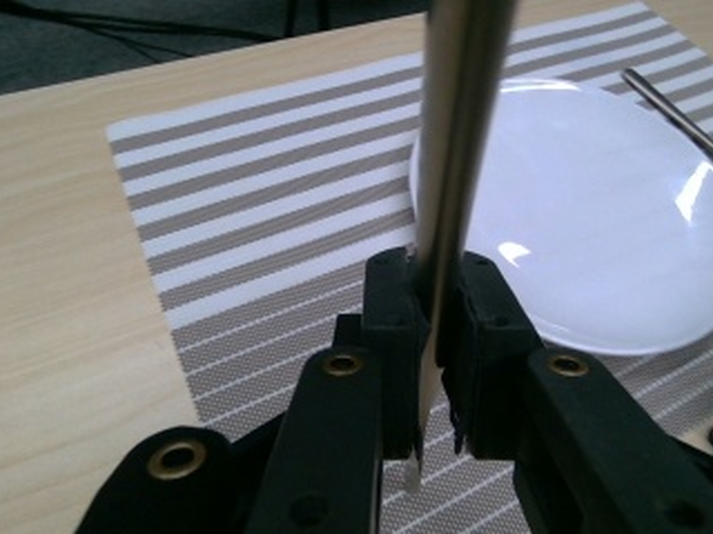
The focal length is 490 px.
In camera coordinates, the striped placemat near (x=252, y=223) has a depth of 27.6 centimeters.
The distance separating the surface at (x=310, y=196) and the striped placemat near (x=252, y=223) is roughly 3.7 centimeters.
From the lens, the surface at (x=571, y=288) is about 25.7 centimeters away.
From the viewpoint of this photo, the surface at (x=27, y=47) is 131.0 centimeters away.
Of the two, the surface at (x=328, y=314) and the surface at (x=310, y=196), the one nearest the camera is the surface at (x=328, y=314).
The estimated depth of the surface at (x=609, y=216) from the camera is 28.3 centimeters.
